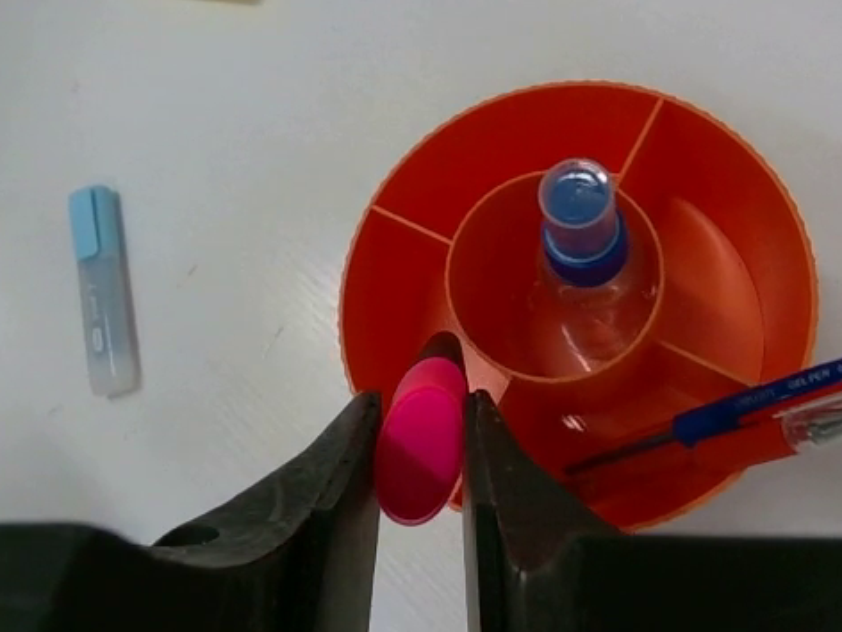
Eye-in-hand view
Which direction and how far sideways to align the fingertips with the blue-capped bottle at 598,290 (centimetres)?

Best guess: 4.7 cm right.

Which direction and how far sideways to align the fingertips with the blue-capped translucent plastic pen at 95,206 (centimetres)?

Best guess: 18.7 cm left.

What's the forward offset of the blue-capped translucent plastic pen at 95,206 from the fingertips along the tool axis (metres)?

Approx. 0.205 m.

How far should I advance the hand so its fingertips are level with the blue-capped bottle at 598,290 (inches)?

Estimated 1.9 in.

